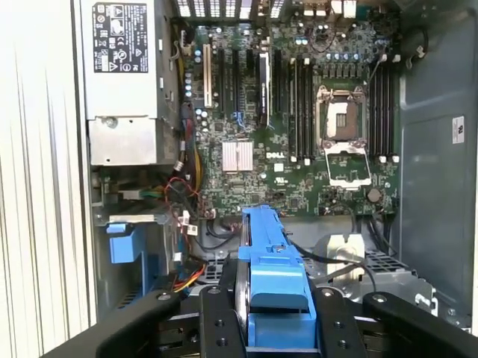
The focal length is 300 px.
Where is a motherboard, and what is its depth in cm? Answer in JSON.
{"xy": [261, 85], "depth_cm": 36.6}
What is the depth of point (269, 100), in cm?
36.7
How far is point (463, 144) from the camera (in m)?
0.331
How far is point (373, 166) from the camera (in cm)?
45.5
